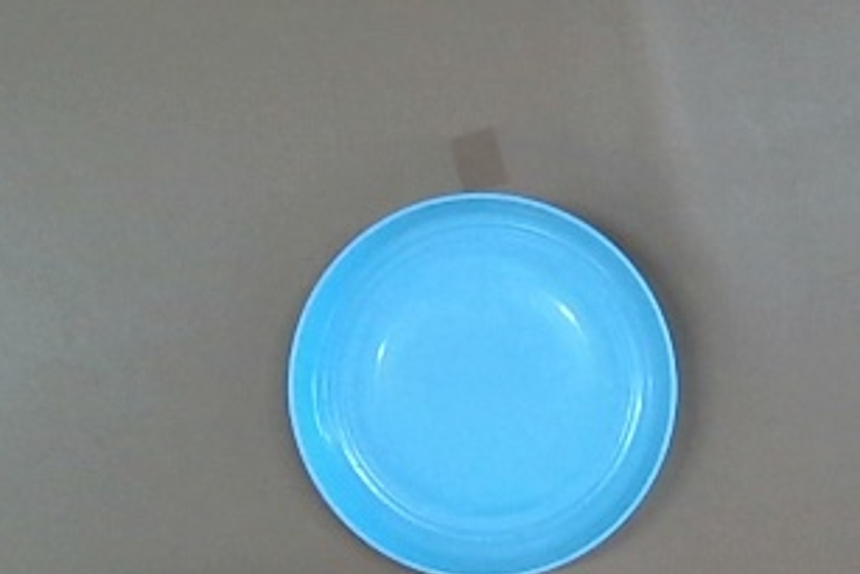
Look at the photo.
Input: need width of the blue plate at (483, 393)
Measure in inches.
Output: 7.8
